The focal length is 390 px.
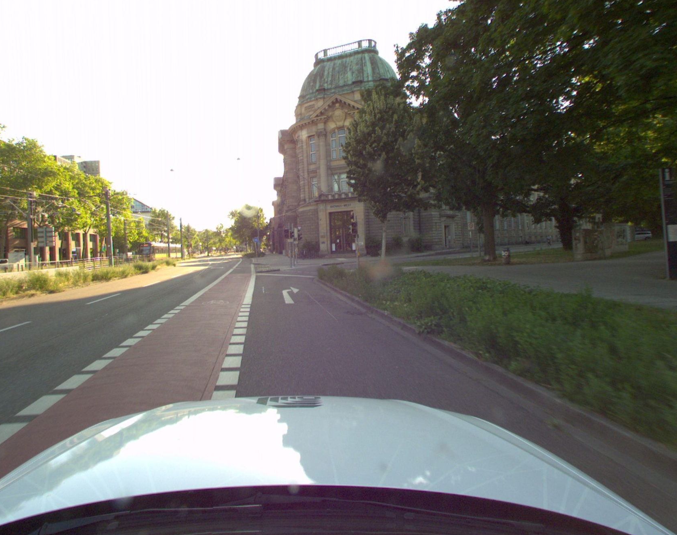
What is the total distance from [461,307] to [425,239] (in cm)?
4649

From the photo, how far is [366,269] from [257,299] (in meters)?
7.07

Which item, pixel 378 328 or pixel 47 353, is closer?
pixel 47 353

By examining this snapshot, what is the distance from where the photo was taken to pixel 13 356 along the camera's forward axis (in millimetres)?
5538

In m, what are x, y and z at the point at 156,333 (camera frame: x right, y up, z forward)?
(-3.53, -1.26, 7.21)

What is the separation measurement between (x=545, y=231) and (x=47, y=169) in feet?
295

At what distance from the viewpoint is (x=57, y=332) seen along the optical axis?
717 cm

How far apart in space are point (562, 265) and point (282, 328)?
14697mm

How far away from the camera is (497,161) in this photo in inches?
516

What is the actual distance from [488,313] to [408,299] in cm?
370

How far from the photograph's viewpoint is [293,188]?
186 ft

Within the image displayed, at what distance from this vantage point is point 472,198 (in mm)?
21818

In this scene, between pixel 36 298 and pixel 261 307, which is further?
pixel 36 298

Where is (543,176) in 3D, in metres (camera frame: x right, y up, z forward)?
(8.07, 3.64, 16.90)

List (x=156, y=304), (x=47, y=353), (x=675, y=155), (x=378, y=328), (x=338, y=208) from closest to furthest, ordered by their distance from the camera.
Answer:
(x=47, y=353)
(x=378, y=328)
(x=156, y=304)
(x=675, y=155)
(x=338, y=208)

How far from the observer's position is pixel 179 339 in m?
6.67

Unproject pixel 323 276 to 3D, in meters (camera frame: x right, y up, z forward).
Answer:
(-0.82, -0.42, 18.17)

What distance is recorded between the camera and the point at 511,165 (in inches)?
500

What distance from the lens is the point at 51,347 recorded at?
6013mm

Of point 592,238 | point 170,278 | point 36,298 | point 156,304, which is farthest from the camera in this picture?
point 170,278

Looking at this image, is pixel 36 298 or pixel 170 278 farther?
pixel 170 278

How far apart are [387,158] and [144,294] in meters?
11.0

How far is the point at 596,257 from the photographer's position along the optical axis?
20463 millimetres
